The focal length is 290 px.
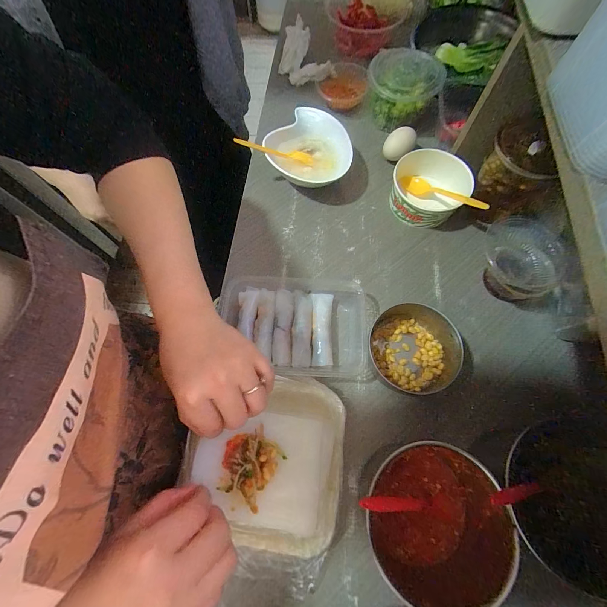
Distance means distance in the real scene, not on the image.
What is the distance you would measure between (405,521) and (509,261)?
0.322 metres

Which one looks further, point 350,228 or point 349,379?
point 350,228

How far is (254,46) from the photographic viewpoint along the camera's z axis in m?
1.777

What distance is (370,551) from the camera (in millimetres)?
291

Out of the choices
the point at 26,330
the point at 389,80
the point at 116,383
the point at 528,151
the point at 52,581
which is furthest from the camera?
the point at 389,80

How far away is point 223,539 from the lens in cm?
21.9

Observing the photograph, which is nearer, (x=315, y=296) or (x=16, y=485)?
(x=16, y=485)

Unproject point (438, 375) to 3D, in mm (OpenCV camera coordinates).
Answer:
(158, 85, 344)

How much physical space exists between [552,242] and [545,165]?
0.090m

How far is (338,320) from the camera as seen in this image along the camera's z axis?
1.229 feet

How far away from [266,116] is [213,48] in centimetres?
18.8

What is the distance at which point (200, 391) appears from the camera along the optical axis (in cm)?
22.3

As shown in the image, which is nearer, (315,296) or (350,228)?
(315,296)

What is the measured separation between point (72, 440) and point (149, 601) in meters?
0.109

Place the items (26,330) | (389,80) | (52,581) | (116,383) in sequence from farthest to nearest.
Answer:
(389,80)
(116,383)
(52,581)
(26,330)

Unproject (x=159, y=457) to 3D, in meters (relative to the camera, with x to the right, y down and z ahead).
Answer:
(-0.155, 0.166, 0.317)

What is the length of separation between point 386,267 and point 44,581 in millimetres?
405

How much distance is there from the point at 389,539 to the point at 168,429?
0.253 metres

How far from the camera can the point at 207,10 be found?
397 millimetres

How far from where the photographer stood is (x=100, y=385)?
0.207 meters

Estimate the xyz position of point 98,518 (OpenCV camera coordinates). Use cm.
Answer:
(-13.4, 14.0, 19.2)

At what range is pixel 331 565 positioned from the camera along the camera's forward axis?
286 millimetres

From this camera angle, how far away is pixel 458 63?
20.95 inches
